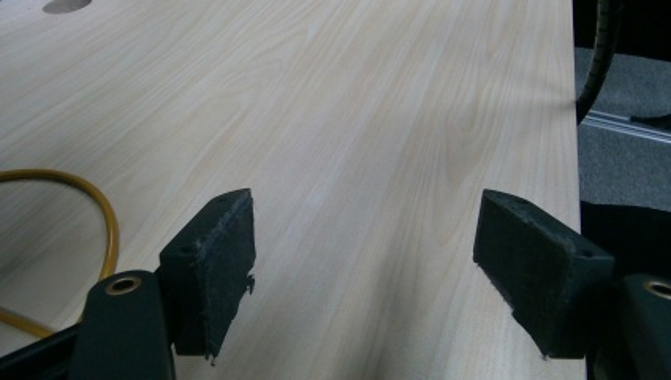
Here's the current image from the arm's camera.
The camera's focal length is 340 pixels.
**How far from the camera would you say the spot at pixel x=385, y=114 is, in cm? Format: JSON**
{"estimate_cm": 24.9}

**How far from the camera would you say the spot at pixel x=296, y=146 is, in cm? Format: JSON**
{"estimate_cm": 23.0}

**How far from the camera would you say the spot at pixel x=475, y=32 is, in cm? Format: JSON**
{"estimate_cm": 32.1}

**How far from the camera would you say the spot at pixel x=458, y=301 is, in cm? Format: JSON**
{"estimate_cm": 16.2}

**How far from the camera would you say the spot at pixel x=470, y=37 is, in cm? Format: JSON**
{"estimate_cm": 31.6}

**How far from the camera would you say the spot at pixel x=483, y=171 is, in cm? Format: JSON**
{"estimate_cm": 21.3}

**Say the depth of the spot at pixel x=111, y=167. In cm, please. Format: JSON**
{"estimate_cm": 22.1}

**Please compute the straight-line distance between the spot at pixel x=458, y=301 and the spot at pixel x=475, y=32. In cm, please. Format: JSON**
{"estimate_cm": 26.6}

